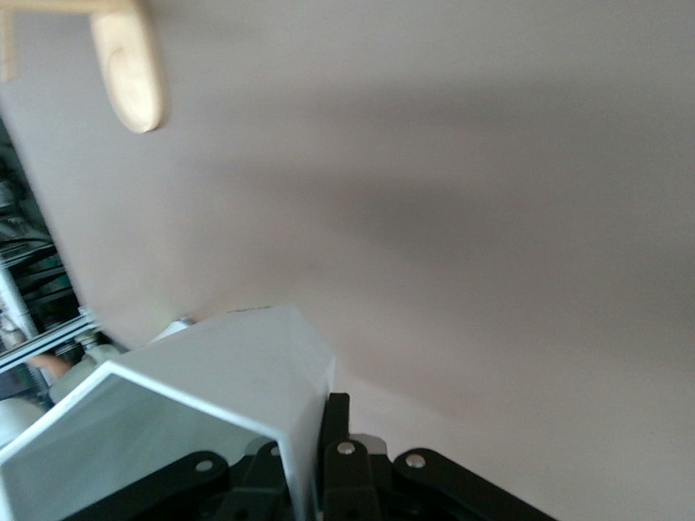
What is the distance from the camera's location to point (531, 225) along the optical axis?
40.2cm

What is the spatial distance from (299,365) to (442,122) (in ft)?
1.064

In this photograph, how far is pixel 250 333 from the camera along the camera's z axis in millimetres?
182

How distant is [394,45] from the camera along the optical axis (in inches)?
16.04

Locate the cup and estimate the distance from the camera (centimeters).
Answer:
(217, 381), 13.7 centimeters

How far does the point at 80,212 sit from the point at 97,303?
36.3cm

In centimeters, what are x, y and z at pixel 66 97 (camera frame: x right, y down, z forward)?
(-59.9, -34.9, 87.9)

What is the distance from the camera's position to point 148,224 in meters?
0.889

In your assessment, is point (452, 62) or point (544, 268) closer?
point (452, 62)

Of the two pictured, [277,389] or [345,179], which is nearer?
[277,389]

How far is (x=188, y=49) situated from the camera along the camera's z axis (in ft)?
1.937

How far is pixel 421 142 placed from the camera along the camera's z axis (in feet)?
1.424

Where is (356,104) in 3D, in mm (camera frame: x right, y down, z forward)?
(7, -173, 460)

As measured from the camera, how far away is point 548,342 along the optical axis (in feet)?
1.443

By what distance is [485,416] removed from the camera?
0.531m

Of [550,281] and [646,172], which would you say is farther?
[550,281]

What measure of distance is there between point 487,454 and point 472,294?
24.0cm

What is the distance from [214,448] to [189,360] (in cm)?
4.6
